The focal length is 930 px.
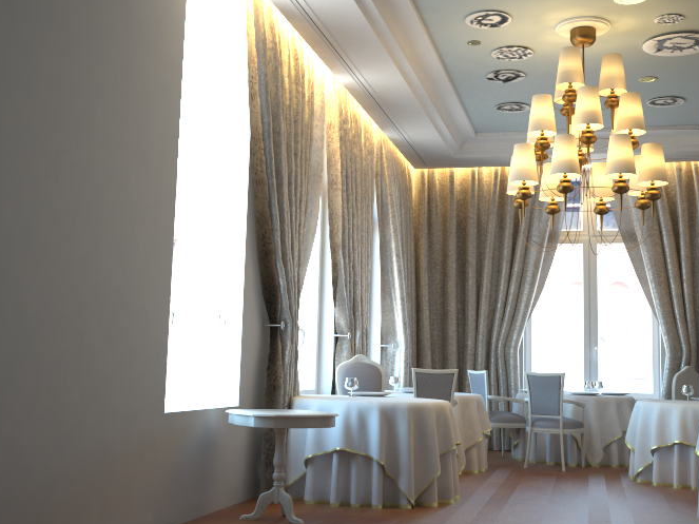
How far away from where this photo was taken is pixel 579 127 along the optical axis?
8.26m

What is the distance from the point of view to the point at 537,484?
9.36 metres

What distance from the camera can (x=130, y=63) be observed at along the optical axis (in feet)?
18.8

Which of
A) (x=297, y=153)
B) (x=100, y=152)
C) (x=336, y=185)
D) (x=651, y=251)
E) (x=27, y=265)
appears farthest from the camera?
(x=651, y=251)

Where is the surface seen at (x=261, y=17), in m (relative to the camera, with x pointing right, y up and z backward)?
(-0.73, 2.04, -7.74)

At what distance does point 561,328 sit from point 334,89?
1129 cm

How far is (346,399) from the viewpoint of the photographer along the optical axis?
783 centimetres

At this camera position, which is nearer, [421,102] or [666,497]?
[666,497]

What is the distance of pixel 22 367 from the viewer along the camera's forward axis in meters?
4.65

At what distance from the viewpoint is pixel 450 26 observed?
881 cm

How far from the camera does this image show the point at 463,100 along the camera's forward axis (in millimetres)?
11242

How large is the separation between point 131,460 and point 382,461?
2365mm

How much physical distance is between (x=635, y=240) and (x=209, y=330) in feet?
25.1

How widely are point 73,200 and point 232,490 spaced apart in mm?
3197

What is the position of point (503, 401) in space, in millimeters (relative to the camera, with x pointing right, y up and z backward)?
(2152, -1943, -13169)

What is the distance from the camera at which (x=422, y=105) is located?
10.6 metres

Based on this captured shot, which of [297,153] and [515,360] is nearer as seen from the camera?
[297,153]

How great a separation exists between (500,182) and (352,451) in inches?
283

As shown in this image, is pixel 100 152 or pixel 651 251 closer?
pixel 100 152

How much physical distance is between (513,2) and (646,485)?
16.4ft

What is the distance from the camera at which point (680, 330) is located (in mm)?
12684

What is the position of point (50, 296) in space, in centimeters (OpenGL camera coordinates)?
(-157, -18, -488)

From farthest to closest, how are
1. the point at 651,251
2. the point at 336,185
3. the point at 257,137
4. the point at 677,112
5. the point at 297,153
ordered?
the point at 651,251 > the point at 677,112 > the point at 336,185 > the point at 297,153 > the point at 257,137
